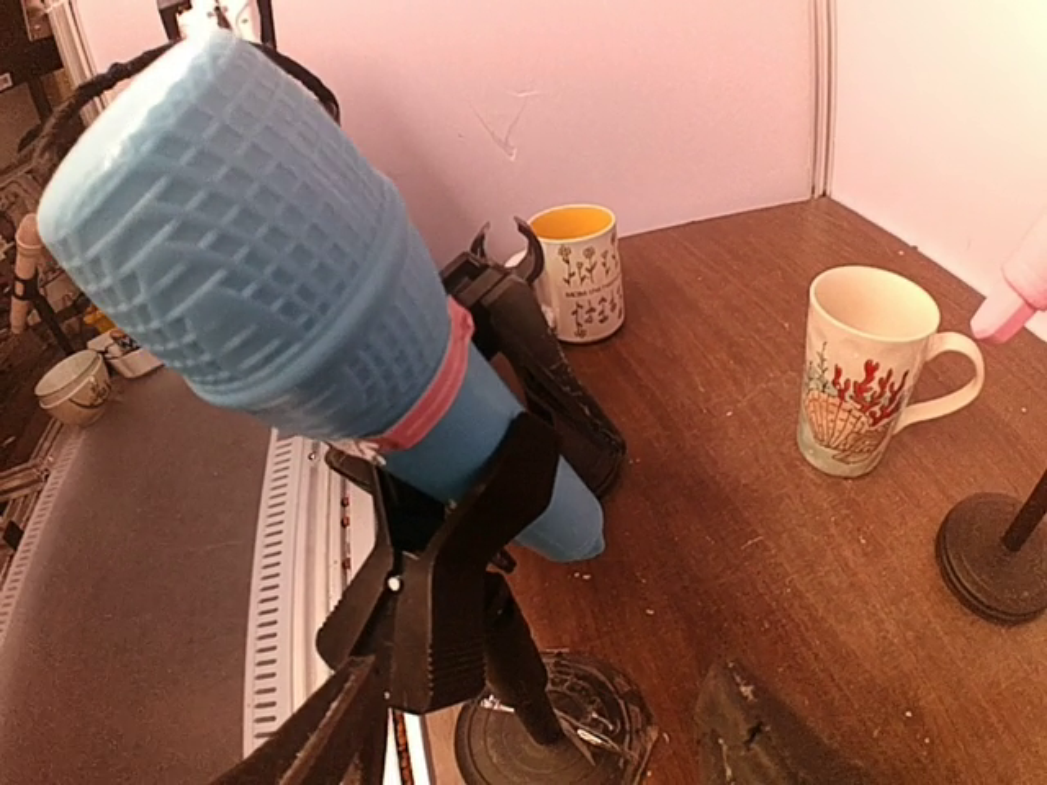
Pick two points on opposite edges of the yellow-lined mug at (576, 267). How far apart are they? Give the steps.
Real size: about 14.2 cm
Opposite edges: (571, 204), (584, 343)
Size in the image = sqrt((584 - 571)^2 + (343 - 204)^2) = 140 px
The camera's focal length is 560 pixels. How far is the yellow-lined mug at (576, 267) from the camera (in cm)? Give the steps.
Distance from the camera = focal length * real size / size in the image = 560 * 14.2 / 140 = 56.8 cm
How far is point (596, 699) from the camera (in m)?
0.274
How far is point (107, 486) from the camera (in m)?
0.500
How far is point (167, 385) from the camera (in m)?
0.640
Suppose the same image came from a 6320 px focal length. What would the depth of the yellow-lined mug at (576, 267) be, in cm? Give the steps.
Distance from the camera = focal length * real size / size in the image = 6320 * 14.2 / 140 = 641.0 cm
